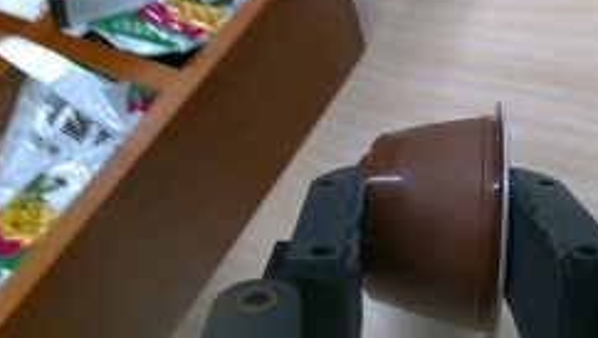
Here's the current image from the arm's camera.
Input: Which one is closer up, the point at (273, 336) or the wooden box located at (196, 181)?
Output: Going with the point at (273, 336).
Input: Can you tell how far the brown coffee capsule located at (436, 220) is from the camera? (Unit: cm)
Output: 9.3 cm from the camera.
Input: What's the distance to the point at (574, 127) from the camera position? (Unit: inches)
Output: The camera is 6.1 in from the point at (574, 127).
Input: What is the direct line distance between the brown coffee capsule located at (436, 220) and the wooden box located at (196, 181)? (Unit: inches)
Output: About 3.0 in, straight-line.
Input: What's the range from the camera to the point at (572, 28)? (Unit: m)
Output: I'd estimate 0.177 m.
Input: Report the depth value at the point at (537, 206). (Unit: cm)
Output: Roughly 8.3 cm.
